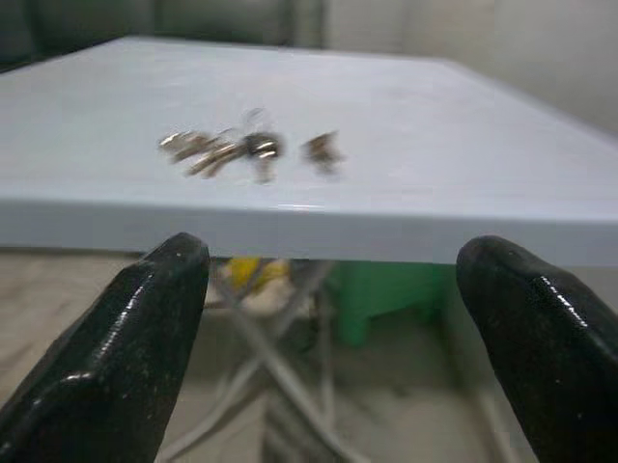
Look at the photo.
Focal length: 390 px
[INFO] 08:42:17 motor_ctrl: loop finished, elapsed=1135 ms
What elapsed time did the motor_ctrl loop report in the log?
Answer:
The log reports an elapsed time of 1135 ms.
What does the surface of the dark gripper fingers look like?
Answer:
They look black and glossy, with small speckles and bright highlights.
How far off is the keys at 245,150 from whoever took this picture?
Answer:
33.0 centimetres.
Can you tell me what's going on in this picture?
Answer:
Two dark gripper fingers face the edge of a pale tabletop with a bunch of keys and a small brownish item on it, while crossed metal legs and some blurry objects show below.
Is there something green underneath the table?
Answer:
Yes, there is.
